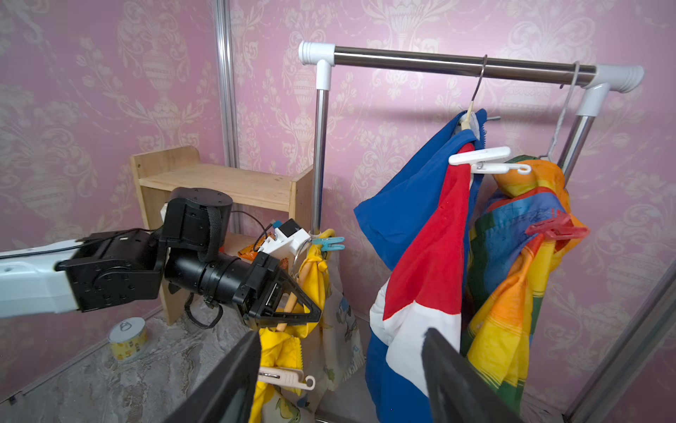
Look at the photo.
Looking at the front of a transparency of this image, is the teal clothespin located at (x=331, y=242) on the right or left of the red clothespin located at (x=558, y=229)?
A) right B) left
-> B) left
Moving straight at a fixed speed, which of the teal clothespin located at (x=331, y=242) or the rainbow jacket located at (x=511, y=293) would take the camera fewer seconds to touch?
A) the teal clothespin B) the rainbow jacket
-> B) the rainbow jacket
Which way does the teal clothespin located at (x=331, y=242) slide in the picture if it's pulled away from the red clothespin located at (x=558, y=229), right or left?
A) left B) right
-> A) left
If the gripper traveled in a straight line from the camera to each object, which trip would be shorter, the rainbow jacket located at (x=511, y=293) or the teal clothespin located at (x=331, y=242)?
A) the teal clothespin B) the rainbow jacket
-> B) the rainbow jacket
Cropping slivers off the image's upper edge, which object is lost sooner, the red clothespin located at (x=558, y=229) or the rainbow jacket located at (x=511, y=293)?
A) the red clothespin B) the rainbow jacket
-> A) the red clothespin
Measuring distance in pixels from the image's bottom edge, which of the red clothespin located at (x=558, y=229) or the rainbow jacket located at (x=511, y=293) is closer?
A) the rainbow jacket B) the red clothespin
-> A) the rainbow jacket
